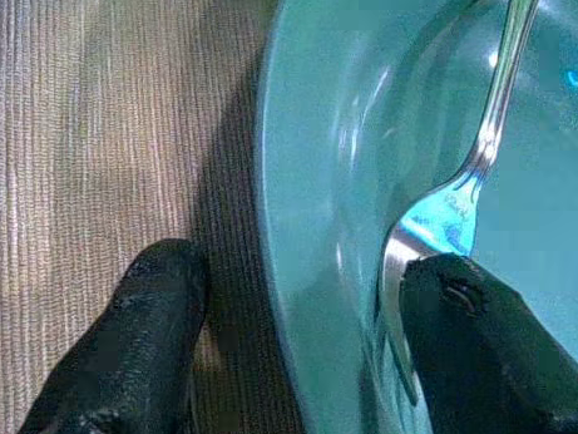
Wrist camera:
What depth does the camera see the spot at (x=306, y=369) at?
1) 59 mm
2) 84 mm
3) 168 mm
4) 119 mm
2)
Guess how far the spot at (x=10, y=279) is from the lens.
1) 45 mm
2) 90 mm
2)
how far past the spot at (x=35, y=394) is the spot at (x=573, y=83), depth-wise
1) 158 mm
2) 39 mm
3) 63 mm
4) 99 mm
4)
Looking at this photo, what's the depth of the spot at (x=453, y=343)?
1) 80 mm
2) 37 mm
1)
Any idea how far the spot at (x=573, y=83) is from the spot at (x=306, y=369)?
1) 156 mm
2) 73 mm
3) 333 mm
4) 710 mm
1)
